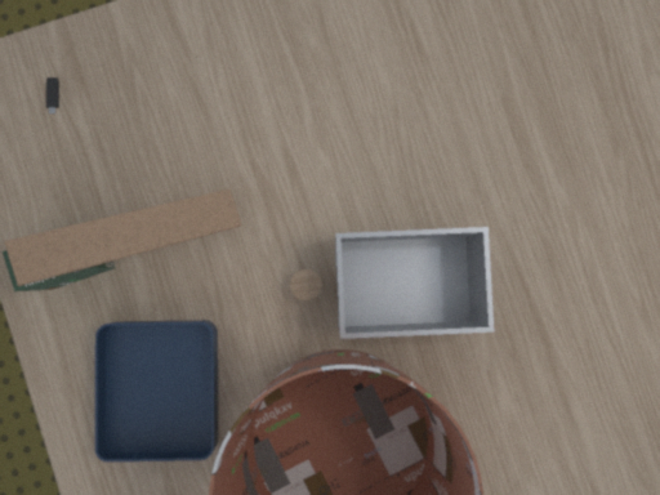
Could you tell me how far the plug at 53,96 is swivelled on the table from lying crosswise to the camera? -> 89 deg.
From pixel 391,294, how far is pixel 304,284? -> 4.0 inches.
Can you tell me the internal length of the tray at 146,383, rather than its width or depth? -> 5.8 inches.
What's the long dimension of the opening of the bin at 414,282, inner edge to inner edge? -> 5.9 inches.
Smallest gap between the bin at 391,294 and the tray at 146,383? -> 5.6 inches.
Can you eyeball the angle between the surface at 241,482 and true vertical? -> 4 deg.
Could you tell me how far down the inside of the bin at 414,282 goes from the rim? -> 2.9 inches.
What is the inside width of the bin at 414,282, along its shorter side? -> 3.9 inches.
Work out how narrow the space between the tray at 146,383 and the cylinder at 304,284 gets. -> 3.9 inches.
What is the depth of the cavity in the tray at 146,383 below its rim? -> 0.9 inches.
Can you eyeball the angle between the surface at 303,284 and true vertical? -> 90 deg.
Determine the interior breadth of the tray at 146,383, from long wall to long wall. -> 5.0 inches.
